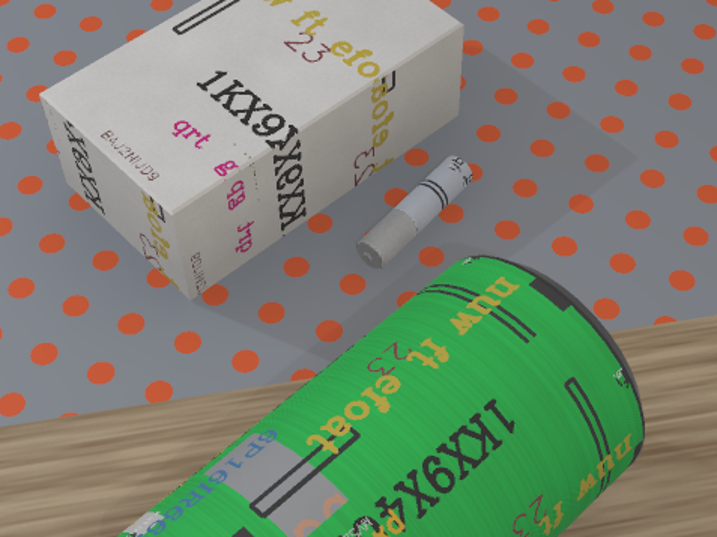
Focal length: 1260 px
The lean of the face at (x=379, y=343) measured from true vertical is 52 deg.
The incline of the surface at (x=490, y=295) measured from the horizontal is 15 deg.
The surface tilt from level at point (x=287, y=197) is 90 deg.
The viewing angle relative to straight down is 38 deg.
